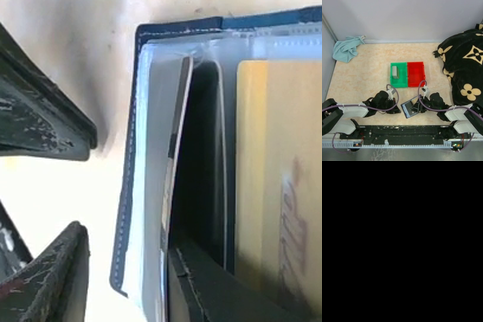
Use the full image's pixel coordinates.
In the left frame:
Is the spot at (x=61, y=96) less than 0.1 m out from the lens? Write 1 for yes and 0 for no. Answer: 0
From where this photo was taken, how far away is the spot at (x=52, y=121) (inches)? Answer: about 7.8 in
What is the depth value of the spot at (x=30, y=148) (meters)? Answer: about 0.209 m
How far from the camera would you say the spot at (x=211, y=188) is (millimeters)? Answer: about 131 mm
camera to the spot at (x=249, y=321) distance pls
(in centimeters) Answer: about 7.8 cm
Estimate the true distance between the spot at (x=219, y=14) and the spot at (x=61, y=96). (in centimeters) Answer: about 7.2 cm
